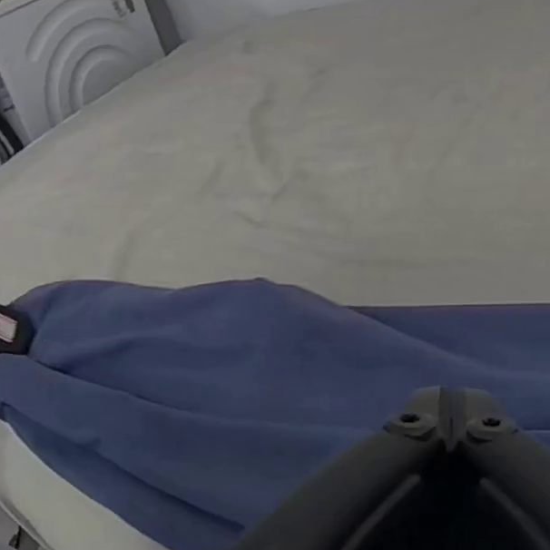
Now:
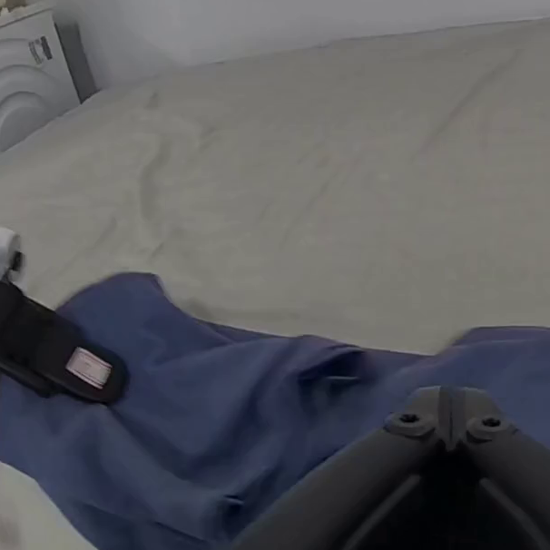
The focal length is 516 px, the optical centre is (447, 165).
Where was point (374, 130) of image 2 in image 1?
[506, 66]
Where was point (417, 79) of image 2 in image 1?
[540, 18]
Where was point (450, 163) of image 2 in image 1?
out of view
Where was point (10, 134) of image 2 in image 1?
[94, 88]
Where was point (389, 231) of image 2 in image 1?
out of view
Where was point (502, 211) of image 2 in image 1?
out of view
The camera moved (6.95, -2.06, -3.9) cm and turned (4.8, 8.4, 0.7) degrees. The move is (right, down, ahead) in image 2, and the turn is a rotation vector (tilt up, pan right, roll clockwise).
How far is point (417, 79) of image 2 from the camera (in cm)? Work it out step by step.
Match in image 1: (540, 18)
Lens distortion: too large to triangulate
Depth by eye: about 78.8 cm
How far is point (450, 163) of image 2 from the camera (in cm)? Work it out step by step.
Match in image 1: out of view, so can't triangulate
Depth by eye: about 51.2 cm
